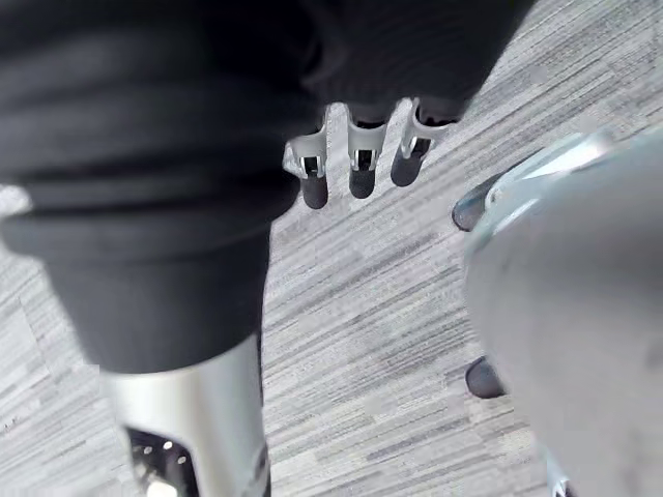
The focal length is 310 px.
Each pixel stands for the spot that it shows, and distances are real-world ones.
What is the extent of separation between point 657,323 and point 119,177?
146 mm

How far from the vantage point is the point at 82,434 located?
0.794 m

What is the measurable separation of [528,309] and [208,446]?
0.445 ft

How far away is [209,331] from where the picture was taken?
6.7 centimetres

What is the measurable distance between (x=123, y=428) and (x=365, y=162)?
0.135 metres

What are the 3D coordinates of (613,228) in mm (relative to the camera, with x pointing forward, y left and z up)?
(113, -106, 12)

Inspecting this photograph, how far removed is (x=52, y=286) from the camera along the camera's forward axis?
0.063 metres

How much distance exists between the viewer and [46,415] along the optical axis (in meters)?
0.845

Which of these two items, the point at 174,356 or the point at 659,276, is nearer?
the point at 174,356

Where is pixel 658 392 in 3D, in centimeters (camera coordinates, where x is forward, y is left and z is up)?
(9.5, -10.5, -4.1)

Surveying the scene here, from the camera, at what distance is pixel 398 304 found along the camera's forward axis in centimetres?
51.7

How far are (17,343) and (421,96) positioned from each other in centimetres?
118.8

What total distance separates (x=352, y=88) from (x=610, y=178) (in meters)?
0.131

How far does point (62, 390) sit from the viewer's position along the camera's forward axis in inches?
31.45

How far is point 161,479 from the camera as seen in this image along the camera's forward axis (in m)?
0.071

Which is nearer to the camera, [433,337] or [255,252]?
[255,252]

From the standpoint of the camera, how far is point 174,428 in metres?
0.070

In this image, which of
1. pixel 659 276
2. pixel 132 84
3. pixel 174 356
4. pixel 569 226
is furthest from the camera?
pixel 569 226

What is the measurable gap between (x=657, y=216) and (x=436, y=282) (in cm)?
40.5

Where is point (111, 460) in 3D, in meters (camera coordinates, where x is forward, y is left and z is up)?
(0.763, 0.521, -0.491)

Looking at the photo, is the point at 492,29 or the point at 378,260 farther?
the point at 378,260

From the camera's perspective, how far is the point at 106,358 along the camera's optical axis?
0.222 ft

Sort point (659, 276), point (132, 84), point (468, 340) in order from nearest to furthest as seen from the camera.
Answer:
point (132, 84) < point (659, 276) < point (468, 340)
